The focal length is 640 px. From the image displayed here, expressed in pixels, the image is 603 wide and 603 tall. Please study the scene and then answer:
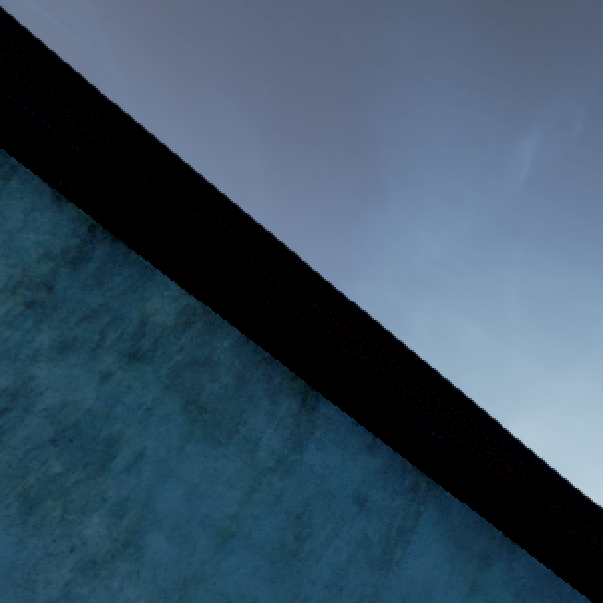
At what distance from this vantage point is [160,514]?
5.83ft

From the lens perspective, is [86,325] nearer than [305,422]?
Yes

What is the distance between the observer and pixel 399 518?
199 cm

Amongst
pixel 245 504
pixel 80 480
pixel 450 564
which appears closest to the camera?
pixel 80 480

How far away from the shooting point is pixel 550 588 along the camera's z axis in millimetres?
2134

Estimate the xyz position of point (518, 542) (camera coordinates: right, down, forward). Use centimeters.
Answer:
(73, 80, 209)

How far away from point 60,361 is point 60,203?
41cm

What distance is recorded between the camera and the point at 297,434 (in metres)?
1.94

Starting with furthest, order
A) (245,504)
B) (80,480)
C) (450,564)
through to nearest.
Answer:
(450,564) → (245,504) → (80,480)

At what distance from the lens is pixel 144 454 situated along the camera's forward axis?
179 centimetres

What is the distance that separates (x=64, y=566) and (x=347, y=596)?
74 cm

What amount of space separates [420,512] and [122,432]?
92 centimetres

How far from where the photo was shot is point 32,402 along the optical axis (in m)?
1.73

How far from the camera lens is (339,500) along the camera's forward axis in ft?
6.37

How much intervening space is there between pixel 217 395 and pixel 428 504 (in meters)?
0.75

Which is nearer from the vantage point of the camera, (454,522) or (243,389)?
(243,389)

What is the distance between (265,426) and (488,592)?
0.92m

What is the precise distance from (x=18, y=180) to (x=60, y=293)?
32 centimetres

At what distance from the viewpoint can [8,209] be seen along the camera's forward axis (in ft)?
5.87

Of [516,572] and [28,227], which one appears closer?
[28,227]

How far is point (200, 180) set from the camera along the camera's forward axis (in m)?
1.88

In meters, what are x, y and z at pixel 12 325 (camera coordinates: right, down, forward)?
(-0.67, 0.05, 1.75)

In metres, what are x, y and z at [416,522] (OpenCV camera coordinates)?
(0.38, 0.68, 2.01)
